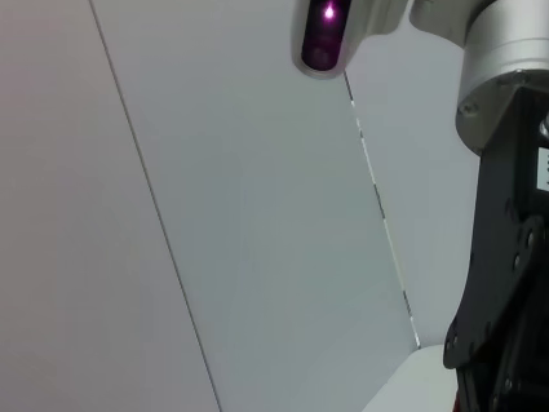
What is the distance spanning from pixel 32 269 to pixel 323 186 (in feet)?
1.322

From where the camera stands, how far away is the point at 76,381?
500mm

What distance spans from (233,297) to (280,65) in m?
0.269

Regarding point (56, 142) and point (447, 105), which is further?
point (447, 105)

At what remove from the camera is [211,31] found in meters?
0.712

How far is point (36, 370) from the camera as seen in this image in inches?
18.73

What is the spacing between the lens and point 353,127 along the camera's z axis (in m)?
0.925

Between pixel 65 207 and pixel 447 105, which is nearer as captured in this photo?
pixel 65 207

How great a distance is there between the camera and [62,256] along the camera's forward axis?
1.680ft

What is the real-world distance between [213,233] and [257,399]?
146 mm

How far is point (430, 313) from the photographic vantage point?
0.942 metres

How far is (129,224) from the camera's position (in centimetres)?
57.2

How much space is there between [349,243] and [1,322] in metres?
0.463

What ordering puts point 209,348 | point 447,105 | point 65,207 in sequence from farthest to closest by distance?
point 447,105
point 209,348
point 65,207

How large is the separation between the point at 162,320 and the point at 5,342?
0.137 metres

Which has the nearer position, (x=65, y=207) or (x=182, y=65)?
(x=65, y=207)

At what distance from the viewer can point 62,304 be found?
50.3 centimetres

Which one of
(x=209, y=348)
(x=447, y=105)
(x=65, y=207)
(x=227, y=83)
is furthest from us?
(x=447, y=105)

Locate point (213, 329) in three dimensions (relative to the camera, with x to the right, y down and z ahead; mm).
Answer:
(-49, 100, 629)

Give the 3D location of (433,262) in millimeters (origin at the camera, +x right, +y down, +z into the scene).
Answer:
(189, 68, 929)

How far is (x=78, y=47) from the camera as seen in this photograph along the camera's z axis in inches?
22.30

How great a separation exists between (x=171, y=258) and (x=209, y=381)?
0.332 ft

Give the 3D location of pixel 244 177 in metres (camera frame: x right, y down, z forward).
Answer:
(-0.027, -0.026, 0.711)
